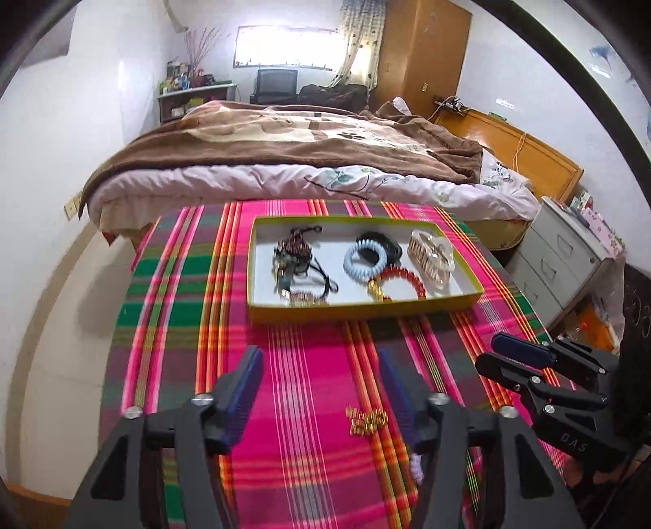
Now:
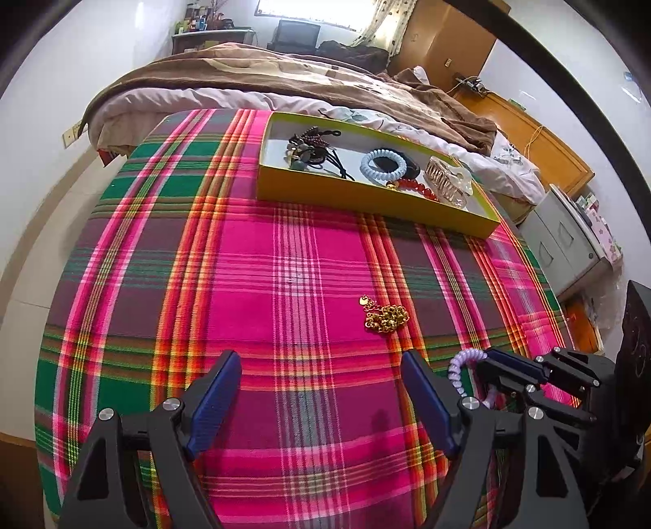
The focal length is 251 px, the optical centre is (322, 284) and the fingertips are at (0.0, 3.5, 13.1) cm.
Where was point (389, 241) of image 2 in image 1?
[372, 346]
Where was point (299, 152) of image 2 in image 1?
[283, 267]
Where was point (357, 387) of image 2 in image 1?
[345, 479]
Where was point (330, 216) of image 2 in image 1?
[317, 333]
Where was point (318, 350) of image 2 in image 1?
[314, 456]
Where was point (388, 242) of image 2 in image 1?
[371, 347]
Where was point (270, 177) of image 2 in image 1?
[260, 312]
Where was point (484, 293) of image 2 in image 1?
[467, 370]
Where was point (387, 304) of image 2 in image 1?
[370, 409]
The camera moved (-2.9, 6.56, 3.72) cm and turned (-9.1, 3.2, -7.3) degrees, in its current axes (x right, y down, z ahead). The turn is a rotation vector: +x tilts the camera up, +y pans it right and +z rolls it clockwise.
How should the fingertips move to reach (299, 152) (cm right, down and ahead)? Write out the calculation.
Same point in image 1: (283, 267)
Lens distortion: too large to triangulate
Estimated depth ≈ 22.7 cm
Right of the camera ≈ -2.4 cm
Down from the camera ≈ -13.3 cm
Offset = (right, down, depth) − fingertips = (-2.4, -13.3, 22.7) − (0.0, 3.5, 13.1) = (-2.4, -16.8, 9.6) cm
Between the fingers? no
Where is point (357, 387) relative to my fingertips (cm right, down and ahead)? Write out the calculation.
Same point in image 1: (345, 479)
Lens distortion: significant, but it mostly cancels in the depth
Corrected for the turn = (345, 479) rotated by (9.1, -3.2, 7.3) degrees = (309, 422)
Shift in x = 309 − 357 = -48 px
Pixels from centre = 309 − 322 = -13 px
Depth = (focal length × move right − pixels from centre × move ahead) / shift = (251 × (-2.9) − (-13) × 3.72) / (-48) = (-727.9 − (-48.36)) / (-48) = -679.54 / (-48) = 14.2 cm
Right of the camera ≈ 2.1 cm
Down from the camera ≈ 6.2 cm
Offset = (right, down, depth) − fingertips = (2.1, 6.2, 14.2) − (0.0, 3.5, 13.1) = (2.1, 2.7, 1.1) cm
Between the fingers? no
